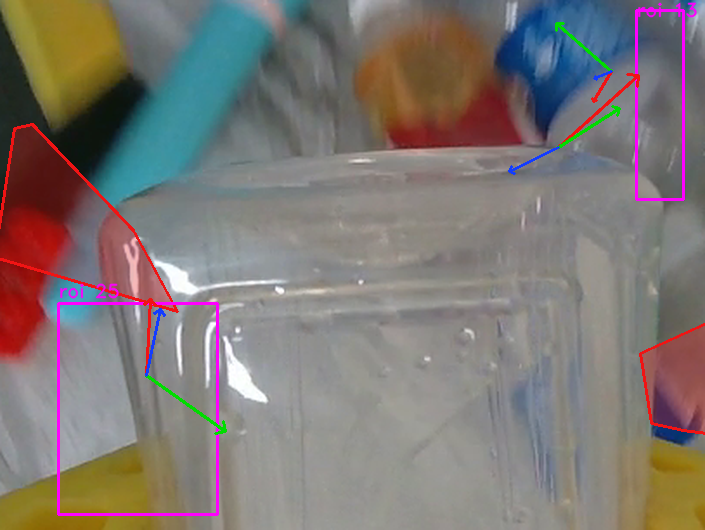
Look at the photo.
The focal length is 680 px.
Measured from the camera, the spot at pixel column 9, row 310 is 32 cm away.
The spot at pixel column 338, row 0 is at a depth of 34 cm.
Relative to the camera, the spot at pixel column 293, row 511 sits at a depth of 7 cm.
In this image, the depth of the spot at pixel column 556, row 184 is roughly 7 cm.
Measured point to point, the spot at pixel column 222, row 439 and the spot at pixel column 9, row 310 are 29 cm apart.
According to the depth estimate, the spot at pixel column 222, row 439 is 7 cm from the camera.
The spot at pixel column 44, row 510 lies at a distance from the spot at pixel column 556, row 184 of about 6 cm.
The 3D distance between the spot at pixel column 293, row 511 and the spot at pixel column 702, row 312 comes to 25 cm.
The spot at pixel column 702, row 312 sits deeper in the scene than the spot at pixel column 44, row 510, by 19 cm.
